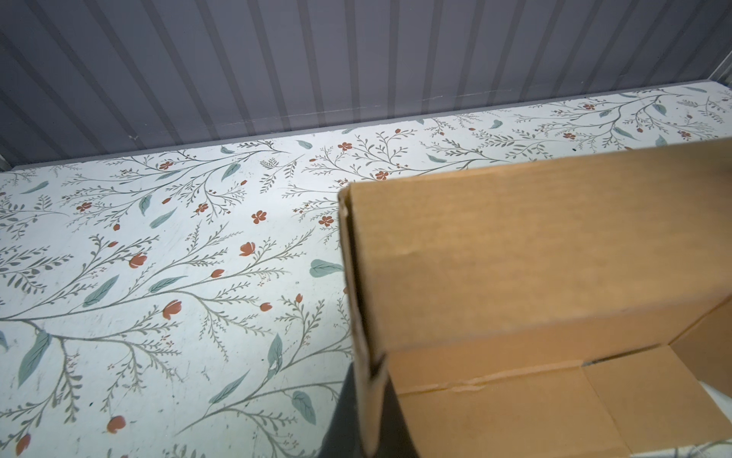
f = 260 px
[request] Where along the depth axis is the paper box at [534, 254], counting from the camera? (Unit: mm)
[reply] It's 59 millimeters away.
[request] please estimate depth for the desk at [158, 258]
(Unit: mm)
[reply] Somewhere near 250 millimeters.
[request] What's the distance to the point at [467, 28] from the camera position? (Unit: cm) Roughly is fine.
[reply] Roughly 35 centimeters.
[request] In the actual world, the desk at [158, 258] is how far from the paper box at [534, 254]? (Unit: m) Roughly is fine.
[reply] I get 0.31 meters.
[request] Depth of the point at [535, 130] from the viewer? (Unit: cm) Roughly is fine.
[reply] About 35 centimeters from the camera.
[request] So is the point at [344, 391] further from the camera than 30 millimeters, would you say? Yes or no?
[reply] yes
